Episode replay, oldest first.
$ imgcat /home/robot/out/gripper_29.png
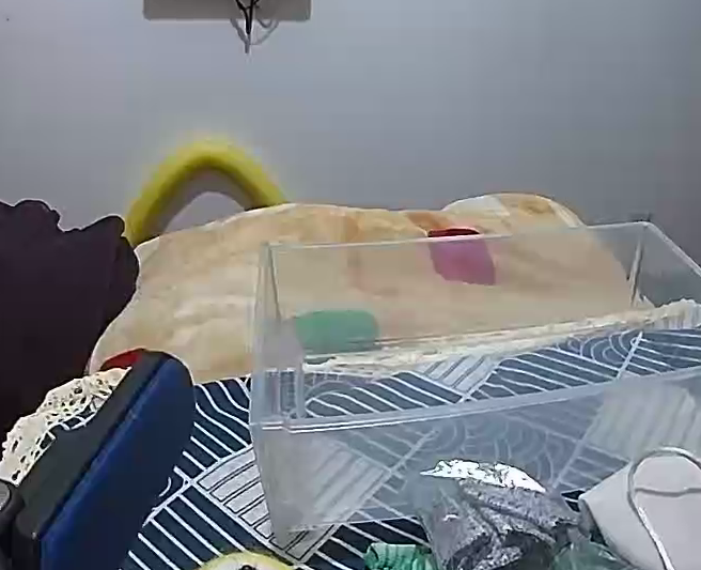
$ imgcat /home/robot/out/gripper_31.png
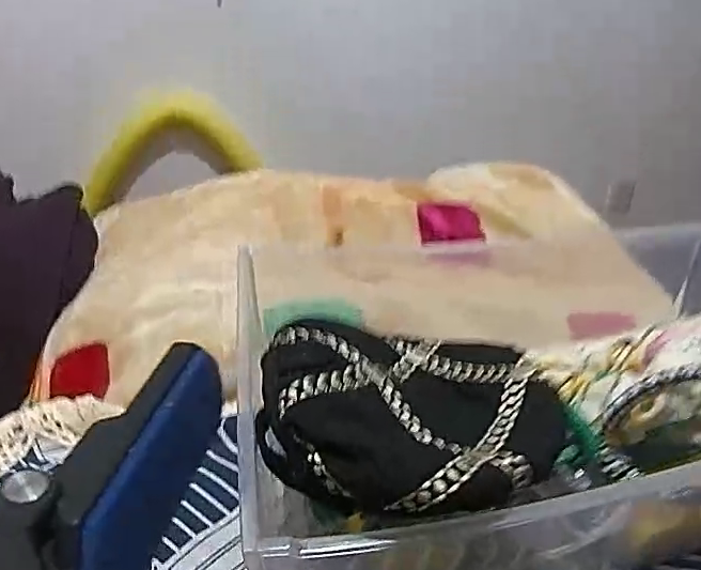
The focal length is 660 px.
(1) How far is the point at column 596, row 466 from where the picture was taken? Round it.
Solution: 0.2 m
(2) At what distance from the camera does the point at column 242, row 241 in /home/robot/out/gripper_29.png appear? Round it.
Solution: 0.9 m
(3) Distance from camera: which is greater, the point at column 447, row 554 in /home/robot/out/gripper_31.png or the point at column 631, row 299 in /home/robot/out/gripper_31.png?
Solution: the point at column 631, row 299 in /home/robot/out/gripper_31.png
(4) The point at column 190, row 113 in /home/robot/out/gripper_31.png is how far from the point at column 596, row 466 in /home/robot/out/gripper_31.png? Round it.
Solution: 1.4 m
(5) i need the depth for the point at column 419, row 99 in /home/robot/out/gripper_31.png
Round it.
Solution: 1.6 m
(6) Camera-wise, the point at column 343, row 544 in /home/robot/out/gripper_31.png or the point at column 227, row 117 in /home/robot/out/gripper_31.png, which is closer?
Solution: the point at column 343, row 544 in /home/robot/out/gripper_31.png
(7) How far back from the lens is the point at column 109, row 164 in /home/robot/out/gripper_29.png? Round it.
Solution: 1.6 m
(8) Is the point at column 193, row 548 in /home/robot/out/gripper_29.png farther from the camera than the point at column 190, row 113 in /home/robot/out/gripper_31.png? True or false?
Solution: false
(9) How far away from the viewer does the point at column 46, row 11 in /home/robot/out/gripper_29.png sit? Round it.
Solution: 1.4 m
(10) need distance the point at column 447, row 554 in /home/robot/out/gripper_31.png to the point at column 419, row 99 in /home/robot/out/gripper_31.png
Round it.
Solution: 1.5 m
